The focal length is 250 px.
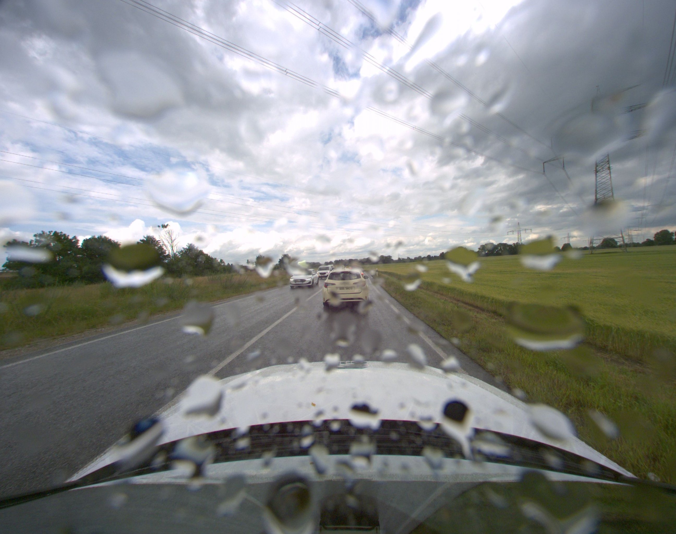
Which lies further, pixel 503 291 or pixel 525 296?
pixel 503 291

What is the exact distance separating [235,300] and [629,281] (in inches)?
920

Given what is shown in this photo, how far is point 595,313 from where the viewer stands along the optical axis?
24.3ft

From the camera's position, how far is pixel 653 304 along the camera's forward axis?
28.5 ft

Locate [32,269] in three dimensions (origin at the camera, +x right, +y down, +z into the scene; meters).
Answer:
(-60.48, 0.73, 49.29)

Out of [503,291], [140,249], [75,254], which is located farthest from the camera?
[140,249]

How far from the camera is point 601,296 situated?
35.6ft

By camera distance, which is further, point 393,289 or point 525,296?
point 393,289

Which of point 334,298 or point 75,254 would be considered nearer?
point 334,298

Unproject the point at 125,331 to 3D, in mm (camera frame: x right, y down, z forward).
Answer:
(-5471, 1641, 6360)

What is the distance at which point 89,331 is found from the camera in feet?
22.4

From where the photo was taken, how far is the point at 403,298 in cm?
1118

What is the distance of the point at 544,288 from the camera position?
14.0m

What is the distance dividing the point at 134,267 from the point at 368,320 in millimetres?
71712

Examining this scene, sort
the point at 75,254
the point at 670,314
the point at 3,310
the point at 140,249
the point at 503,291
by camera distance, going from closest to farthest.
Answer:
1. the point at 670,314
2. the point at 3,310
3. the point at 503,291
4. the point at 75,254
5. the point at 140,249

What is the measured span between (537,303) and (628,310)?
2190 millimetres

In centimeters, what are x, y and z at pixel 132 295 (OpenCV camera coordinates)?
(-1220, 169, 1466)

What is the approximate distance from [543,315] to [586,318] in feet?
4.74

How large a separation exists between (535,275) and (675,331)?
74.8ft

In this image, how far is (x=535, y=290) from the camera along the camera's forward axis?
45.1 ft

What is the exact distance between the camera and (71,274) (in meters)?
50.7

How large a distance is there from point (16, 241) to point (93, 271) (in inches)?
565

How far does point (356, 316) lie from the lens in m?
7.75
